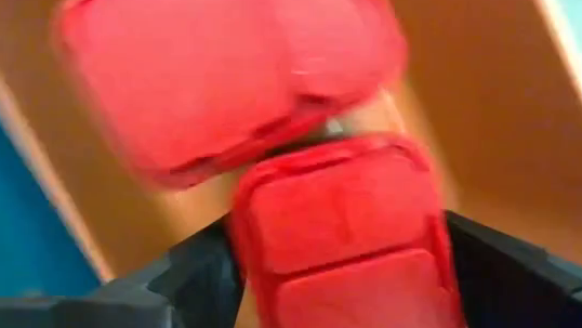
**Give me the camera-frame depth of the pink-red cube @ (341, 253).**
The pink-red cube @ (341, 253) sits about 73 mm away.

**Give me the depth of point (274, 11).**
Point (274, 11) sits about 68 mm away.

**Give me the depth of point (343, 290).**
Point (343, 290) sits about 74 mm away.

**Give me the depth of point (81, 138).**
Point (81, 138) sits about 132 mm away.

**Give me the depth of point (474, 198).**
Point (474, 198) sits about 136 mm away.

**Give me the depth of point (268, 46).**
Point (268, 46) sits about 68 mm away.

